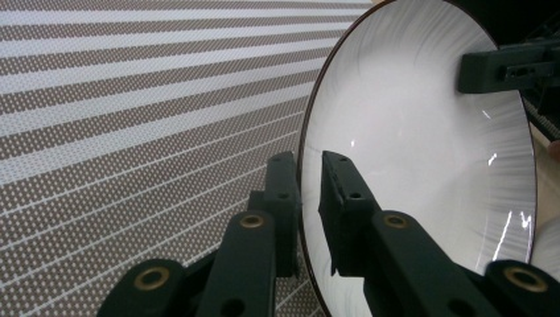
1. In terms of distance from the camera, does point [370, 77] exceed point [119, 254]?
Yes.
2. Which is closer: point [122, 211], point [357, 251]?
point [357, 251]
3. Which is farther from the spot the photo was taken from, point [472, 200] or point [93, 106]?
point [472, 200]
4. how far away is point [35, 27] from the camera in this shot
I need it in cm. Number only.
15.4
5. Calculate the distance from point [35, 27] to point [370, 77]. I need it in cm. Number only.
18.3
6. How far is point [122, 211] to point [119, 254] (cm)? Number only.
1.8
